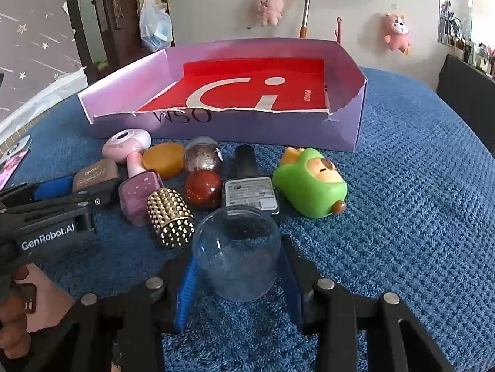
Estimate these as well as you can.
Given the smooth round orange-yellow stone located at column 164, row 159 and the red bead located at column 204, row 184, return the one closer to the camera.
The red bead.
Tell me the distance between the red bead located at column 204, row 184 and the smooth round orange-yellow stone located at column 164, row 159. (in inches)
2 inches.
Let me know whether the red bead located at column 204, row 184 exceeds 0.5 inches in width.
Yes.
